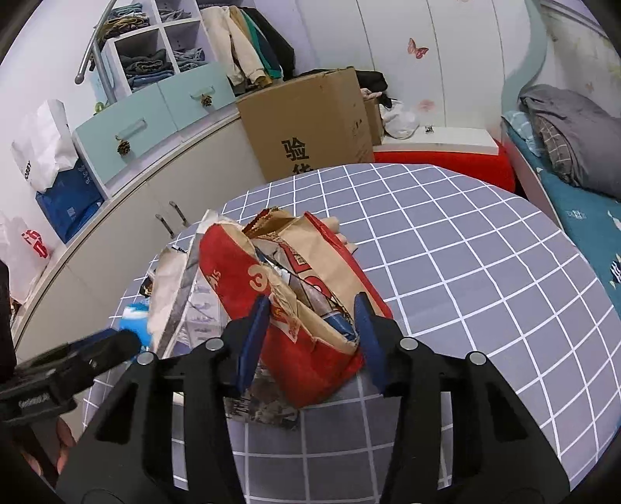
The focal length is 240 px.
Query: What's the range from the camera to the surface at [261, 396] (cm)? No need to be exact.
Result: Around 12 cm.
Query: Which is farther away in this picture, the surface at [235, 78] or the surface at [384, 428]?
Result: Probably the surface at [235, 78].
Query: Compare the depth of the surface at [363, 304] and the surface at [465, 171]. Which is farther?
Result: It's the surface at [465, 171].
